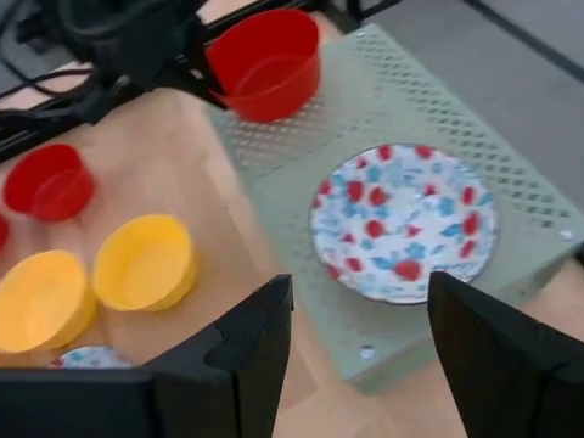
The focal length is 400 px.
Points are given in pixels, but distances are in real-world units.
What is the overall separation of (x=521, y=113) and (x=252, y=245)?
1422 millimetres

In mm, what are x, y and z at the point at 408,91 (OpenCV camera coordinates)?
(115, -125, 383)

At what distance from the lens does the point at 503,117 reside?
1484mm

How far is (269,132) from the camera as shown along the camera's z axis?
405mm

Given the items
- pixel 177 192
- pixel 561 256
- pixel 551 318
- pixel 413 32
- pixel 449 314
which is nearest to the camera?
pixel 449 314

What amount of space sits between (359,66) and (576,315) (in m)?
0.333

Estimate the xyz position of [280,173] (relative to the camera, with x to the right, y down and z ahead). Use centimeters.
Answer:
(-1.0, -4.3, 37.3)

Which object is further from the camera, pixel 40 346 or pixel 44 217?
pixel 44 217

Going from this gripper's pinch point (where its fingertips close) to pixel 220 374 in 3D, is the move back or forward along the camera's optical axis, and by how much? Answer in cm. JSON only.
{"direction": "back", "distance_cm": 5.1}

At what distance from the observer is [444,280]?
97 millimetres

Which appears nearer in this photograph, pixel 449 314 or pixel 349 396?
pixel 449 314

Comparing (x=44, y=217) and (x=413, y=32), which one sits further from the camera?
(x=413, y=32)

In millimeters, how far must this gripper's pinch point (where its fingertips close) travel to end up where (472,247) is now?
180

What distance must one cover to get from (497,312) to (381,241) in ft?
0.735

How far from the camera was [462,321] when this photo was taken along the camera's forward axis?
0.269 feet

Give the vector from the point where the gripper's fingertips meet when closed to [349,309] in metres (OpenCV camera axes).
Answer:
(0.025, 0.047, 0.181)

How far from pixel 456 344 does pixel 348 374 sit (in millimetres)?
198

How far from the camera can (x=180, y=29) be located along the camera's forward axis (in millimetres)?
309

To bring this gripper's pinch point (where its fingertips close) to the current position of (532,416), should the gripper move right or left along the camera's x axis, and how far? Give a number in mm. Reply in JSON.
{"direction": "right", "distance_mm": 20}

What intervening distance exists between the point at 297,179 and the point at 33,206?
442 millimetres

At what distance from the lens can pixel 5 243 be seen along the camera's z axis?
590 millimetres

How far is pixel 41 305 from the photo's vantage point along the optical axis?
0.501 metres

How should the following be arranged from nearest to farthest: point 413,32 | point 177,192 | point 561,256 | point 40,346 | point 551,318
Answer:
point 561,256
point 551,318
point 40,346
point 177,192
point 413,32

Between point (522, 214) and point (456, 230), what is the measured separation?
57mm

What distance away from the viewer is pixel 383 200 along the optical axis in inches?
11.93

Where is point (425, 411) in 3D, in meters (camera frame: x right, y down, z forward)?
(0.123, 0.178, 0.355)

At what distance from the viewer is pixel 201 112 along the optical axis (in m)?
0.646
